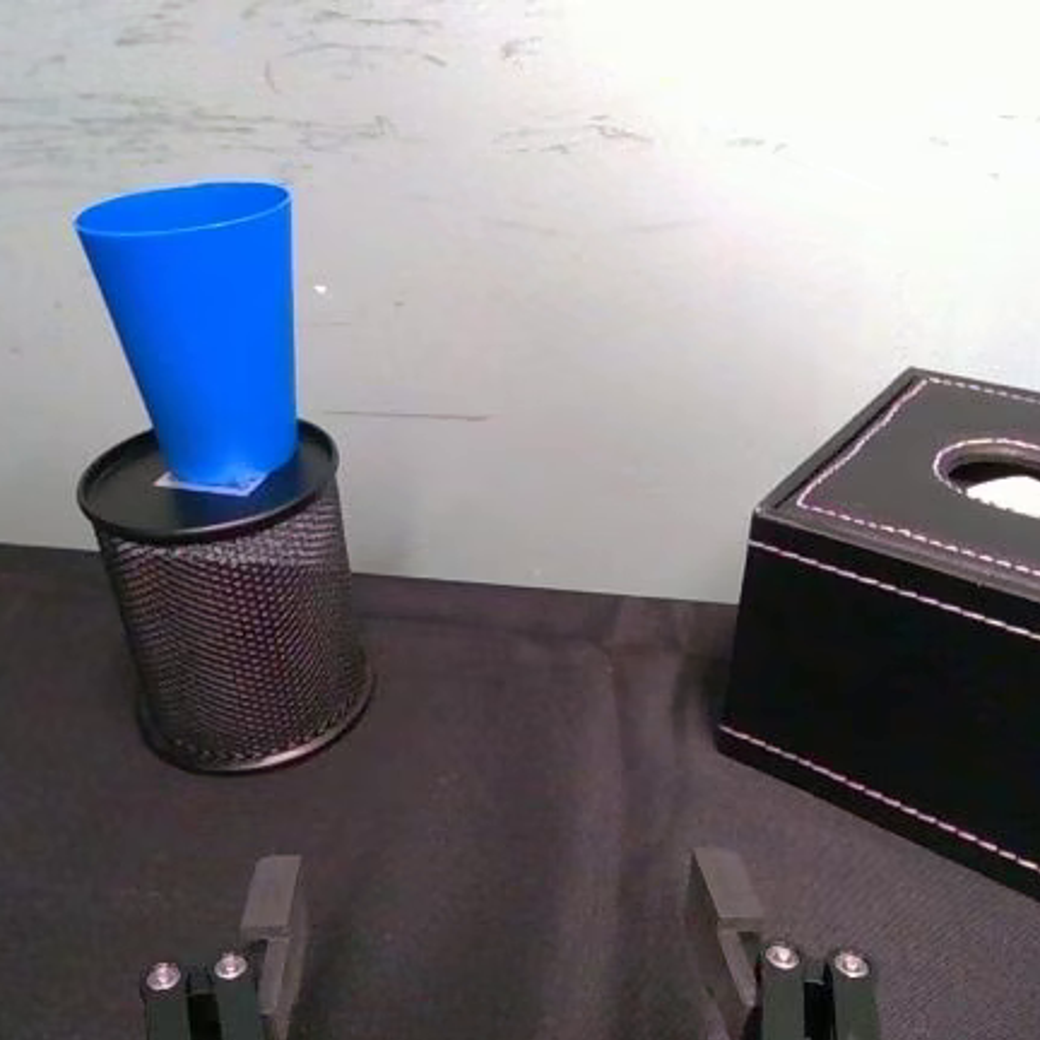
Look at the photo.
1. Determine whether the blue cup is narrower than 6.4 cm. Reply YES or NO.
YES
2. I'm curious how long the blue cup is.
9.4 cm
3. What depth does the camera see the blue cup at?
25.5 cm
